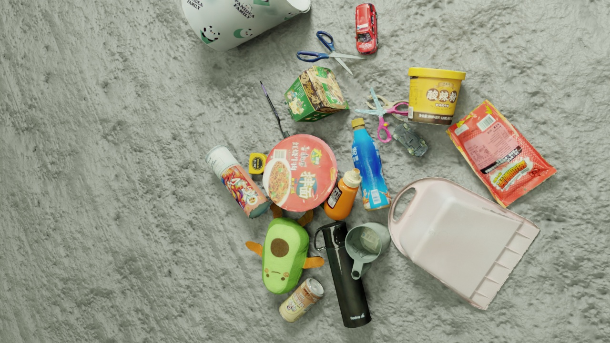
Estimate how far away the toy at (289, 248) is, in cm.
111.1
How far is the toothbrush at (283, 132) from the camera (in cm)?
115.9
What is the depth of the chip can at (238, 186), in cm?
116.4
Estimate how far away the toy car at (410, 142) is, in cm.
100.3
